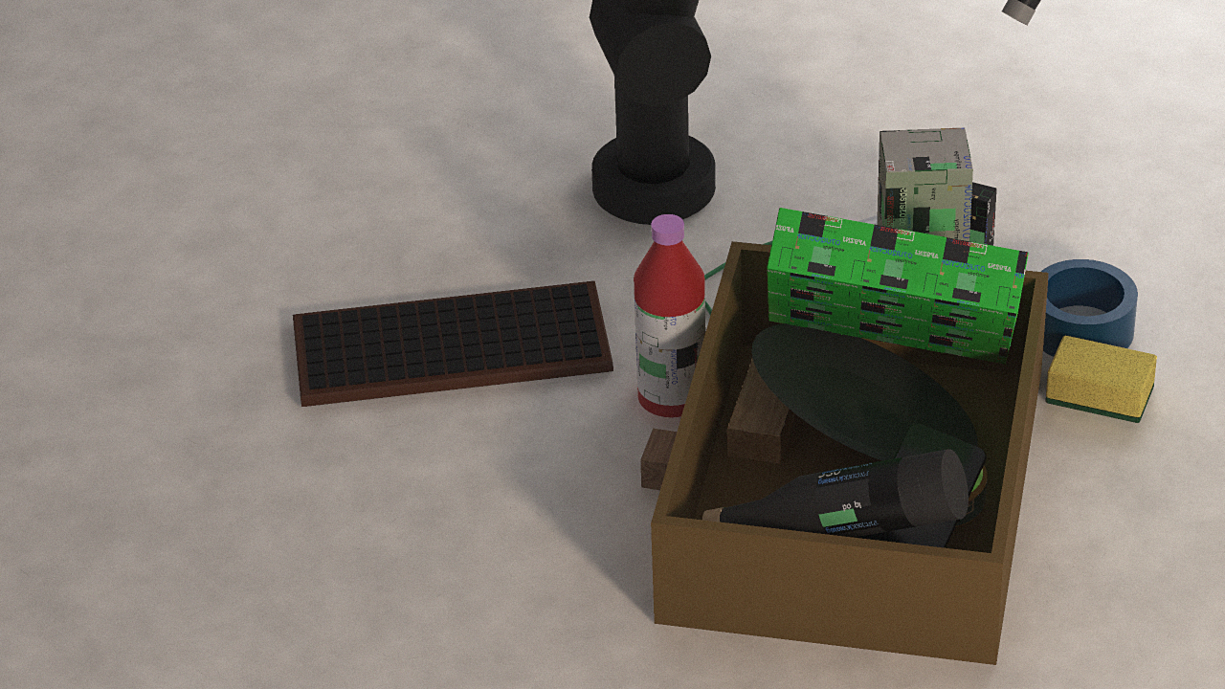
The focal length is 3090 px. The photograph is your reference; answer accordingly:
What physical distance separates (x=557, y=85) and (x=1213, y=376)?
81.7 cm

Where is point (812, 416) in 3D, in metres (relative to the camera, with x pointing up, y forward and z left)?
(-0.065, 2.770, -0.180)

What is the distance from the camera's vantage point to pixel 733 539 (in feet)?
8.63

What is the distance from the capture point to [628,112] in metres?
3.11

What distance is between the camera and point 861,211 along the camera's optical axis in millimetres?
3169

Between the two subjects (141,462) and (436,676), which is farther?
(141,462)

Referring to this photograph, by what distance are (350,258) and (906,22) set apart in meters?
0.72

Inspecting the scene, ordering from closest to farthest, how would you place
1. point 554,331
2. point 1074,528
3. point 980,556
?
point 980,556 < point 1074,528 < point 554,331

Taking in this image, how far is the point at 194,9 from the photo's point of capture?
3503 mm

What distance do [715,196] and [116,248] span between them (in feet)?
2.02

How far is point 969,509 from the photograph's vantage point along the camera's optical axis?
278.2 centimetres

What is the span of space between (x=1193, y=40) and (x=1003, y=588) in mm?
971

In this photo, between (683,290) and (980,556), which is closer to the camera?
(980,556)

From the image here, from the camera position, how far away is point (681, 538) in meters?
2.64

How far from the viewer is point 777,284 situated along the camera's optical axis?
9.100ft

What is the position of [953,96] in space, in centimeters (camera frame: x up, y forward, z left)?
(26.7, 332.2, -36.6)

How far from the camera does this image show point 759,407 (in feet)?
9.44

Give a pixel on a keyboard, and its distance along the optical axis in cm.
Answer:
(450,344), 299.7 cm

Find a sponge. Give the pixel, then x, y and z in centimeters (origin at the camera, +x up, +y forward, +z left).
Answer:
(1101, 379), at (-3.3, 289.0, -45.6)
